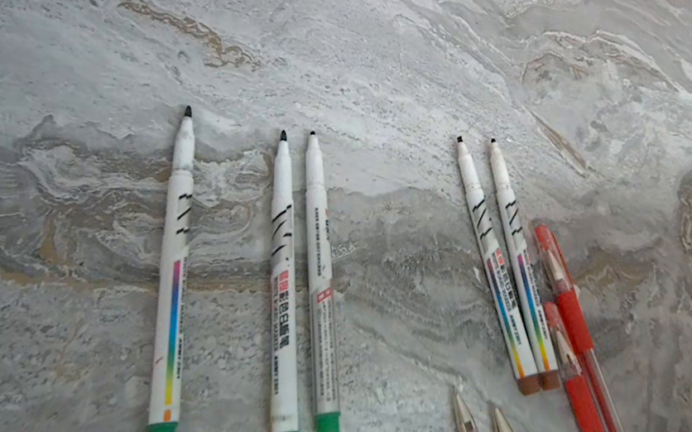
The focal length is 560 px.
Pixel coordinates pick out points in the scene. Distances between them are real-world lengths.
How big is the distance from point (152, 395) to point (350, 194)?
115 millimetres

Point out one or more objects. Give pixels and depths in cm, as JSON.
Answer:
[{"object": "white markers", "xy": [284, 295], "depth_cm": 24.7}]

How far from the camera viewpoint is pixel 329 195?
28.0 centimetres

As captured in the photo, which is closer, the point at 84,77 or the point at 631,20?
the point at 84,77

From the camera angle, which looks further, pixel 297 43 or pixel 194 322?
pixel 297 43

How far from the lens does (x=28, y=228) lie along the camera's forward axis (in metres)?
0.239

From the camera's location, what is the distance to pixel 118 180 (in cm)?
25.5

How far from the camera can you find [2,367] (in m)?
0.222

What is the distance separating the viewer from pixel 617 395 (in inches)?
11.23

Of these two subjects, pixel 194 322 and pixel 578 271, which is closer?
pixel 194 322

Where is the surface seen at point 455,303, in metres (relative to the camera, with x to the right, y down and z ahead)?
(0.056, 0.039, 0.278)

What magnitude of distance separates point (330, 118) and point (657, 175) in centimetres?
23.0

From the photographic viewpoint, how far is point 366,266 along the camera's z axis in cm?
27.2

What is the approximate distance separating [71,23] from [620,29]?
37.0 centimetres

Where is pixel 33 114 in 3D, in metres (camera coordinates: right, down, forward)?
(-0.127, -0.042, 0.255)

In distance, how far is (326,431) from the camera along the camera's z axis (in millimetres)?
237

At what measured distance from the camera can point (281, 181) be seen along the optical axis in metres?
0.269

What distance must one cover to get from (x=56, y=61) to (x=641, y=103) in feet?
1.185
